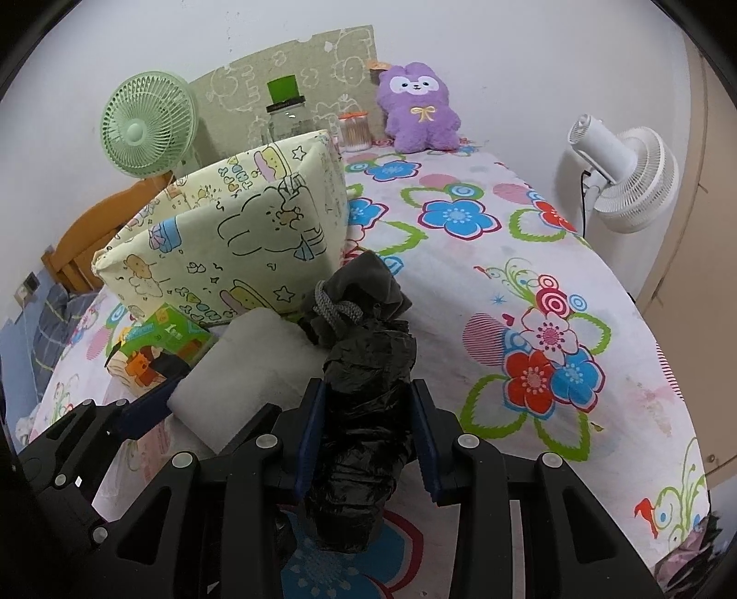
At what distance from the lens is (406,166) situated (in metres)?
0.381

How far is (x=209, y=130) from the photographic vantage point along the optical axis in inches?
19.32

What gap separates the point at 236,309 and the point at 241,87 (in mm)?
580

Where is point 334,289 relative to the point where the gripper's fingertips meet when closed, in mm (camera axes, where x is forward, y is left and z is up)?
(13, 17, 50)

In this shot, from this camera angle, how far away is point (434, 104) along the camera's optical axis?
38.5 centimetres

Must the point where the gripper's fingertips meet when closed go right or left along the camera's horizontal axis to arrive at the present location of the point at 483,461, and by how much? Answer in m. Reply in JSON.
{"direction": "right", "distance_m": 0.031}

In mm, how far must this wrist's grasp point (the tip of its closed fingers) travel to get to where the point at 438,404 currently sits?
39

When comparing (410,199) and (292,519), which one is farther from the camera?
(410,199)

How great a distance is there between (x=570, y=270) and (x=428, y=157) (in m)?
0.316

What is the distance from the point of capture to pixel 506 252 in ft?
0.692

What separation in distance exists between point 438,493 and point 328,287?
4.33 inches

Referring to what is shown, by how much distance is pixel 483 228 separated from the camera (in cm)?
23.9

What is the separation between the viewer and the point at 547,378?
5.24 inches

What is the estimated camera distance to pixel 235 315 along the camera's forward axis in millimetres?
196

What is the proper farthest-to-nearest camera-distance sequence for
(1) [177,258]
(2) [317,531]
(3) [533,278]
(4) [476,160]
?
(4) [476,160] → (3) [533,278] → (1) [177,258] → (2) [317,531]

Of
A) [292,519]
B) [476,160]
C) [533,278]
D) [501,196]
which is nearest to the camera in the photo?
[292,519]

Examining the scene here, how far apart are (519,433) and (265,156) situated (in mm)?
308

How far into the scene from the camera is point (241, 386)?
126mm

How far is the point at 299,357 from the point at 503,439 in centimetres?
11.3

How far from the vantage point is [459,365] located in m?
0.152

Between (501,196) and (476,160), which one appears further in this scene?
(476,160)

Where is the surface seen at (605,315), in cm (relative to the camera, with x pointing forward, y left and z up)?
(15.0, -17.1, 0.0)

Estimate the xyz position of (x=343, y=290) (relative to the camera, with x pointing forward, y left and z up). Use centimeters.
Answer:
(14.2, 1.1, 1.3)

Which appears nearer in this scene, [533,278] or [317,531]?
[317,531]

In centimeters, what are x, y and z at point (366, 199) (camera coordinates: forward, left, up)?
(31.6, 0.0, 13.8)

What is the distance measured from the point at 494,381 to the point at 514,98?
26.25 inches

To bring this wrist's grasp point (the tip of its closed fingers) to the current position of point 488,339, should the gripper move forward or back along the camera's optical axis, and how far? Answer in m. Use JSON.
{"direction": "forward", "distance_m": 0.030}
